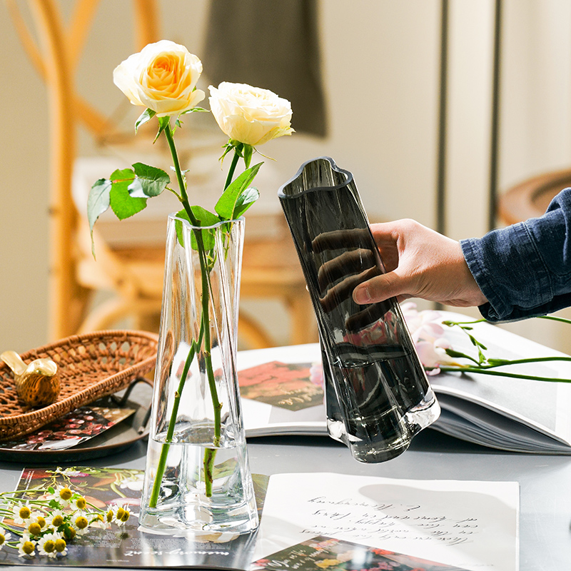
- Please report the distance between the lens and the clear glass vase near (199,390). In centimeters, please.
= 81
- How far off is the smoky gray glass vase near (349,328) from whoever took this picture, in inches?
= 33
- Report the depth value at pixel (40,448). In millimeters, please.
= 945
